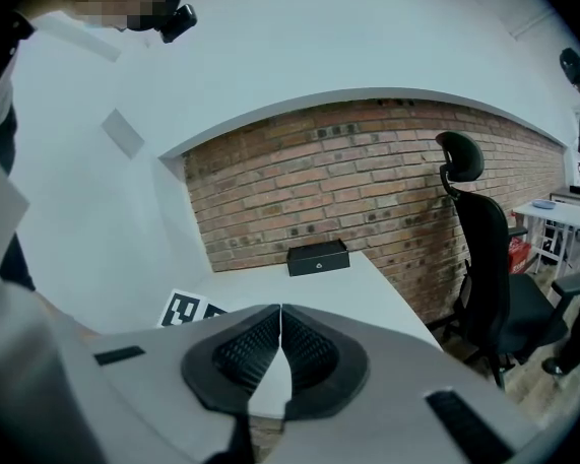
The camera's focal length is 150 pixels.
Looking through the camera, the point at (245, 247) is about 75 cm away.
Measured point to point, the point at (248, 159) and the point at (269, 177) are 13 cm apart.
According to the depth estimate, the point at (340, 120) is 58 cm from the camera.
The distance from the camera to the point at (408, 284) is 71 cm.
